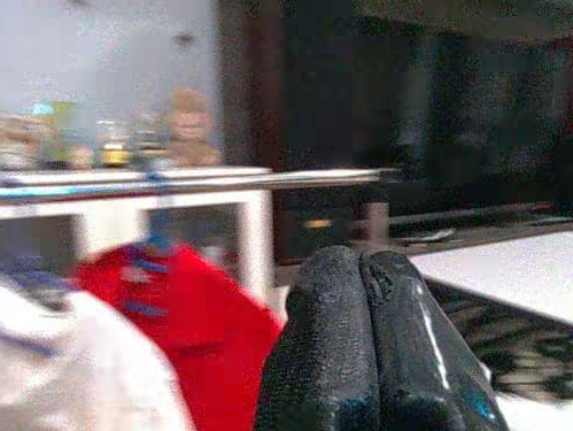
Depth estimate for point 122,246, please. Reply in plain English. Measured from the camera, point 122,246 is 55.9 centimetres away.
camera distance: point 265,376 less than point 51,361? Answer yes or no. yes
Depth estimate for point 407,286, please. Reply in plain English. In camera coordinates, point 407,286 has a depth of 7.4 centimetres.
Can you tell how far point 31,305 is from the camera? Reply in plain English. Point 31,305 appears at a camera distance of 48.4 centimetres.
